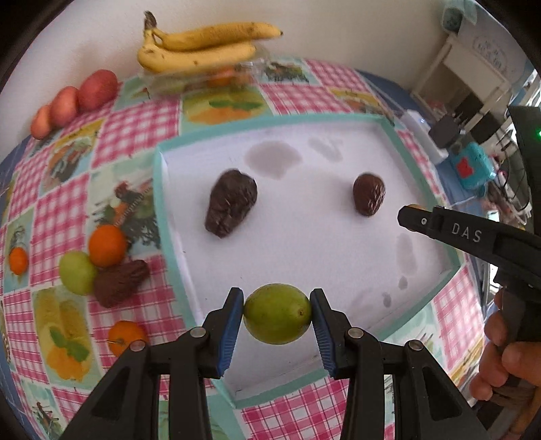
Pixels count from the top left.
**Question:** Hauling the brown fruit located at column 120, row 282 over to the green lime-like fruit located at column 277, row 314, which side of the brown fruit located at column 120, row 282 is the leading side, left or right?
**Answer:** right

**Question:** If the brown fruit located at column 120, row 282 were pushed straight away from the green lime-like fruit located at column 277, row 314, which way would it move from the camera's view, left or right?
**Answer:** left

